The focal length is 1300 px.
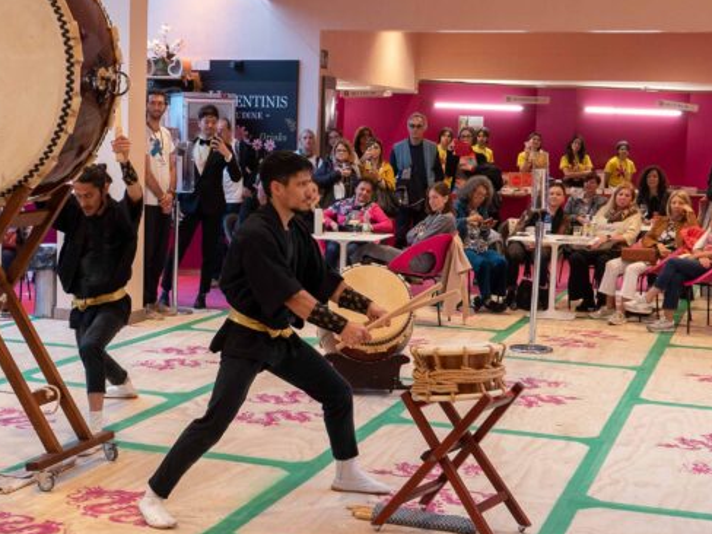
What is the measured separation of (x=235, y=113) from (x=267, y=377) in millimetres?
5847

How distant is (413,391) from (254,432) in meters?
1.91

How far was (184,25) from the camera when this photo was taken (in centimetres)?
1356

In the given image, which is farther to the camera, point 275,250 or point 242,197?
point 242,197

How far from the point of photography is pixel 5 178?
476 cm

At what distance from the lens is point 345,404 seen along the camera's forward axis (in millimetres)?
5138

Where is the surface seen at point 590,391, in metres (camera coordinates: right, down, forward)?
(1.38, 0.74, 7.80)

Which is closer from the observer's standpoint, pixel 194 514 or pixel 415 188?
pixel 194 514

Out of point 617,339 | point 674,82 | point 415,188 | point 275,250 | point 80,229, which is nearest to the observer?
point 275,250

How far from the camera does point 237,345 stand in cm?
484

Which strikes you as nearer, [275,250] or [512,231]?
[275,250]

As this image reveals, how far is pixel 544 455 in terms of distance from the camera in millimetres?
6175

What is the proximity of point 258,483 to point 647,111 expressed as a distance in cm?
1404

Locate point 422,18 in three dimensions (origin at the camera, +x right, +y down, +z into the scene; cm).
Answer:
(64, -243, 1287)

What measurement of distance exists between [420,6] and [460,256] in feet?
15.1

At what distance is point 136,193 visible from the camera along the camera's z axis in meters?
5.91

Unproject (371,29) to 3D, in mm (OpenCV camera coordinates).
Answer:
(145, -2368, 13089)

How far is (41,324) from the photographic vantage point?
947 cm

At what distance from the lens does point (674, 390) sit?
8.02 m

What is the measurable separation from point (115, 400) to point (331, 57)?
293 inches

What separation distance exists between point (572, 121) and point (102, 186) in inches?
536

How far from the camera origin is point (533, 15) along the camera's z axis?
1257cm

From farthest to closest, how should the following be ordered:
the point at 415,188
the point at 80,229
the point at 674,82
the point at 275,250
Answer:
the point at 674,82 → the point at 415,188 → the point at 80,229 → the point at 275,250
